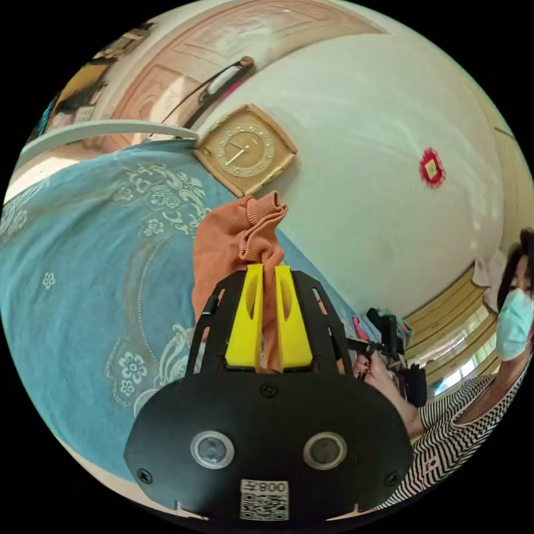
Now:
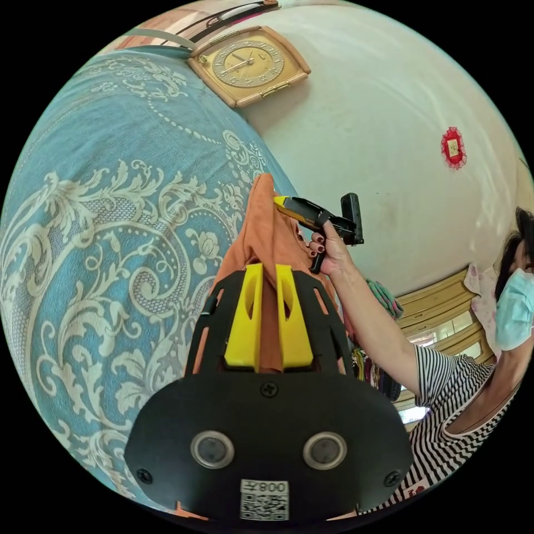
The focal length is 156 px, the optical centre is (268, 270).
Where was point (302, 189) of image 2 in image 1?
[306, 249]
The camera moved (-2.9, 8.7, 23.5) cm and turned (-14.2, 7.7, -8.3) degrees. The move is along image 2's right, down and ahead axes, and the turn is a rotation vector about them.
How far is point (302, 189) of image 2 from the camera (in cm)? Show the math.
Match in image 1: (306, 249)
Lens distortion: too large to triangulate
Estimated depth ≈ 83.2 cm
